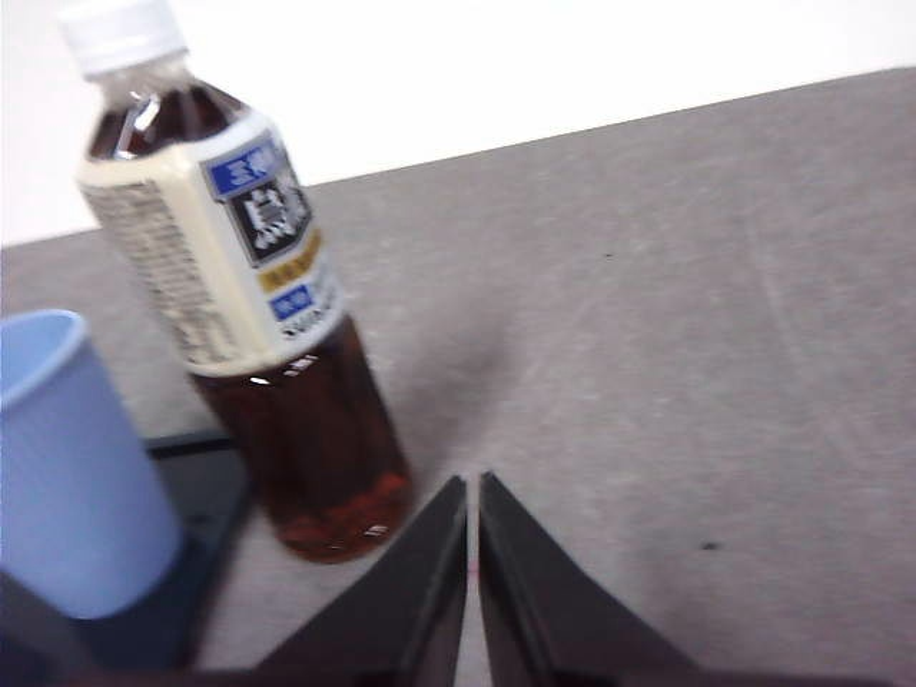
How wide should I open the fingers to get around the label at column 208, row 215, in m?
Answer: 0.059
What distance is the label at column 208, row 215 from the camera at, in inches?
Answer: 7.7
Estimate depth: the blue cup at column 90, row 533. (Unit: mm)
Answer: 244
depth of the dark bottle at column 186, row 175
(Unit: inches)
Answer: 7.5
